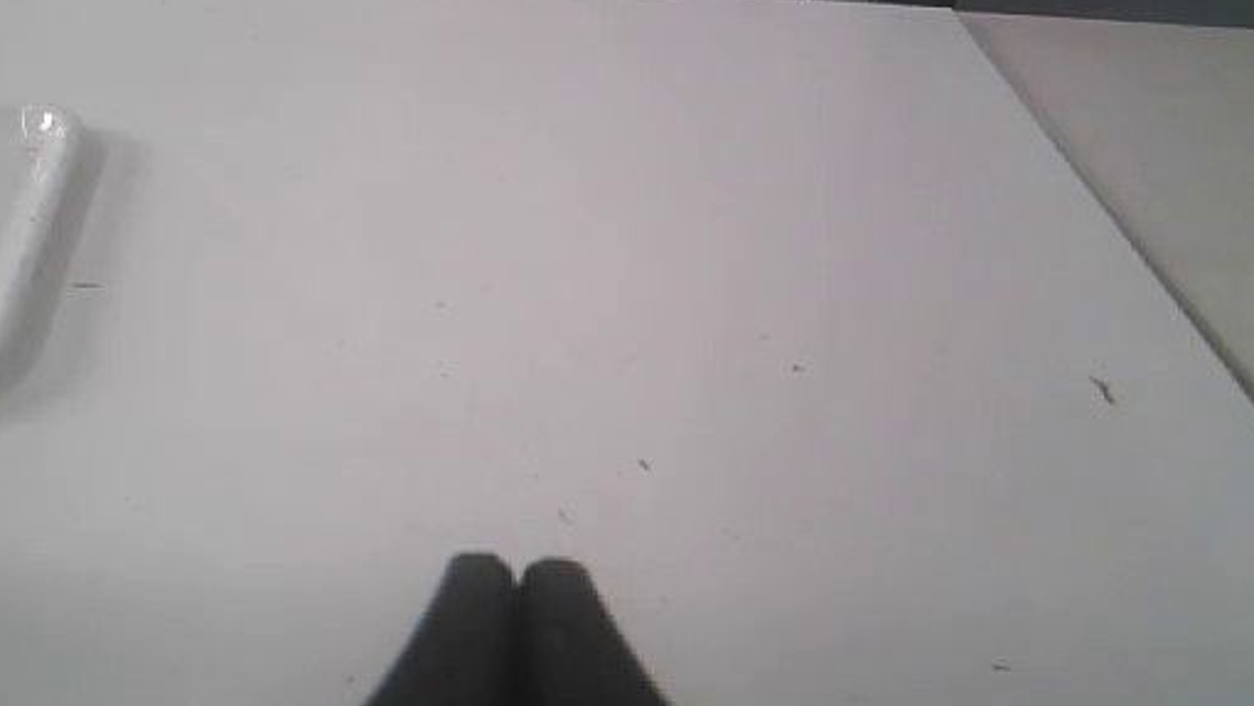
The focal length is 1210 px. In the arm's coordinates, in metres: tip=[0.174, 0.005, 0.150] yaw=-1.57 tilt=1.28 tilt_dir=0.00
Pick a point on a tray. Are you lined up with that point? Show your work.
Tray: at (15, 269)
Going straight down, the gripper lands: below the image
Gap right in the image ≈ -0.170 m
Gap up in the image ≈ 0.276 m
Image right, in the arm's axes = (cos(yaw), sin(yaw)) = (cos(-1.57), sin(-1.57)) = (0.001, -1.000)
Image up, in the arm's axes = (-sin(yaw), cos(yaw)) = (1.000, 0.001)
Move = gap right × image right + gap up × image up = -0.170 × (0.001, -1.000) + 0.276 × (1.000, 0.001) = (0.276, 0.170) m
Goal = tip + move = (0.174, 0.005) + (0.276, 0.170) = (0.450, 0.175) m
Distance to move = √(0.276² + 0.170²) = 0.324 m
Lined up (within 0.02 m)? 0.324 ≥ 0.02, so no
